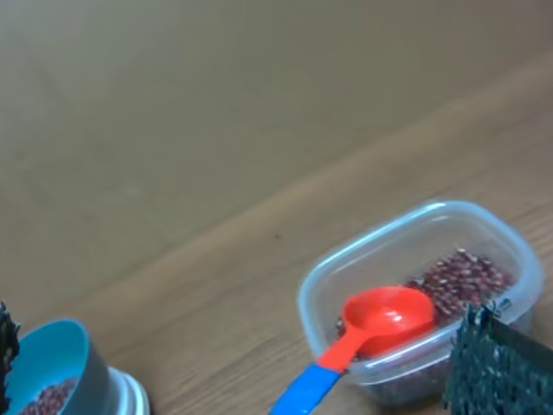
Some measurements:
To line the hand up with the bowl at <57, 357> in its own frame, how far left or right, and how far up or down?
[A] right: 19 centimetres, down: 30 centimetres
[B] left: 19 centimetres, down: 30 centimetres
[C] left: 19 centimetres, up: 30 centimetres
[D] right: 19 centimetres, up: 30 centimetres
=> [B] left: 19 centimetres, down: 30 centimetres
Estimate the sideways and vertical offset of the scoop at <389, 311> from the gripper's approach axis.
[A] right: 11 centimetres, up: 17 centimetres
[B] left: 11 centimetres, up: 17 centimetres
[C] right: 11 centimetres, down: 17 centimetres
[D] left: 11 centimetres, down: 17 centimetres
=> [C] right: 11 centimetres, down: 17 centimetres
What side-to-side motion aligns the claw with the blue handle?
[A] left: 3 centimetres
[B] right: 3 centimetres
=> [B] right: 3 centimetres
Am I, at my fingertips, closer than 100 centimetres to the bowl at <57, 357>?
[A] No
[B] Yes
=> [B] Yes
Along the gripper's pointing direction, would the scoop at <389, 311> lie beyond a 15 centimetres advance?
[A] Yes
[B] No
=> [A] Yes
